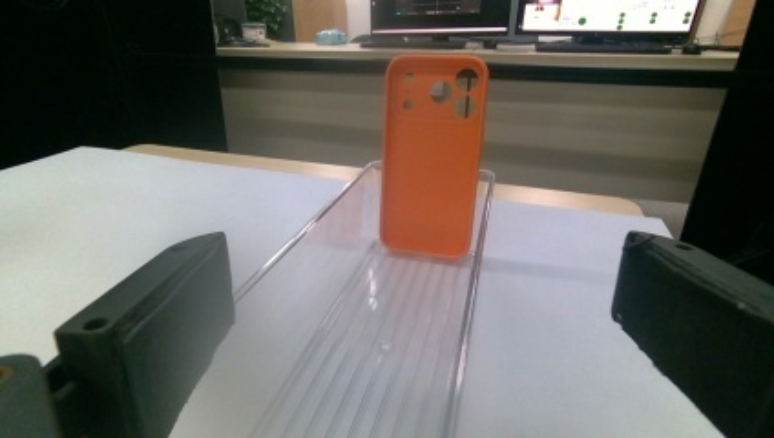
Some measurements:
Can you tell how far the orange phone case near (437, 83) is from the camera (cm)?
In this image, the depth of the orange phone case near (437, 83) is roughly 29.2 centimeters.

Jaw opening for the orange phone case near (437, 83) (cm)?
In reality, the orange phone case near (437, 83) is 7.3 centimeters wide.

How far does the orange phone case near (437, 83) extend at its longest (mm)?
The overall length of the orange phone case near (437, 83) works out to 152 millimeters.

